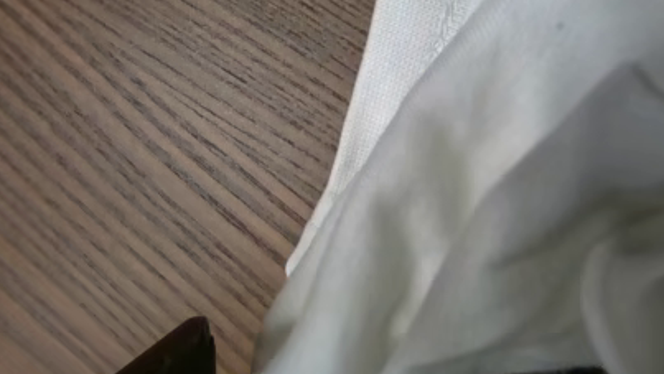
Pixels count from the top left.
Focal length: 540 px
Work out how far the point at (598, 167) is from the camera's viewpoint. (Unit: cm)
8 centimetres or so.
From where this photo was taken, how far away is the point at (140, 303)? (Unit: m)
About 0.14 metres.
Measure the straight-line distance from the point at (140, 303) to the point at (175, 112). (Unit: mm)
About 57 millimetres, straight-line.
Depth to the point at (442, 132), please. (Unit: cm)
Maybe 9 centimetres.
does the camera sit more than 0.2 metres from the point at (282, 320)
No
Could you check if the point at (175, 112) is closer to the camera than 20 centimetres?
Yes
